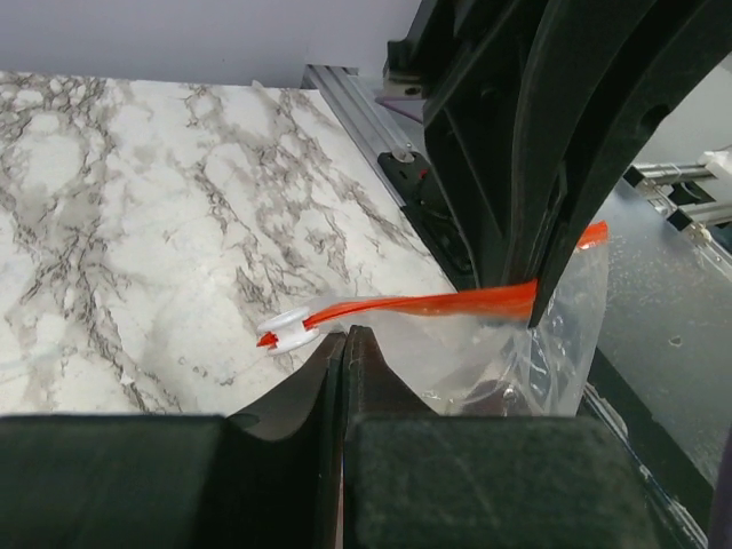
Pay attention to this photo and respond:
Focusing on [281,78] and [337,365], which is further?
[281,78]

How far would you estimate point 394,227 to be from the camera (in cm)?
50.0

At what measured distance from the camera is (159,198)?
0.412 meters

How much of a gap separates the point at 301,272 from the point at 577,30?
33.9 centimetres

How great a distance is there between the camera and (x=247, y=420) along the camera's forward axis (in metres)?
0.073

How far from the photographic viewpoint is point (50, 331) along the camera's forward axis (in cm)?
30.4

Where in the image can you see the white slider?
(286,331)

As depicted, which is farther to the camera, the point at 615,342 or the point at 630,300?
the point at 630,300

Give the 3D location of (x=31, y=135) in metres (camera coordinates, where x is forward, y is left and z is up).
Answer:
(0.408, 0.312, 0.133)

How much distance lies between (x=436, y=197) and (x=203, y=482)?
50.3 centimetres

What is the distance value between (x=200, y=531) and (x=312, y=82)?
0.693m

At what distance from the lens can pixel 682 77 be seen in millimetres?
107

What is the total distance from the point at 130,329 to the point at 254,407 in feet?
0.938

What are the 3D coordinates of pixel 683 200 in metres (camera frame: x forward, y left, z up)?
(0.834, -0.589, 0.150)

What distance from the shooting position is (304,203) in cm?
47.5

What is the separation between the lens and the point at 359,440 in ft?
0.108

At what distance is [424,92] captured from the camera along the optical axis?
0.160m

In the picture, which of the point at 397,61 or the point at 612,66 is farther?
the point at 397,61
